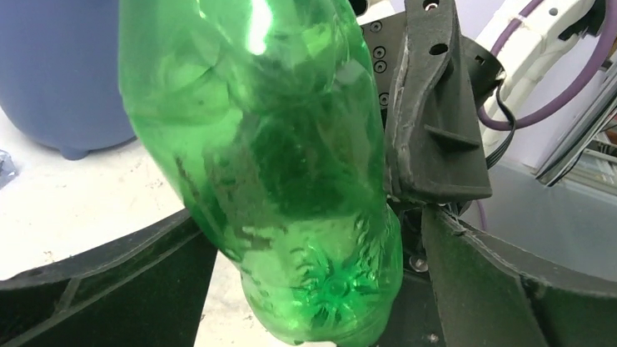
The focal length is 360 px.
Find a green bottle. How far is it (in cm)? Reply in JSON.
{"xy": [248, 90], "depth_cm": 6.7}
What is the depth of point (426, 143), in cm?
12.4
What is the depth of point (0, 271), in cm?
39.8
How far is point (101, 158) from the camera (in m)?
0.549
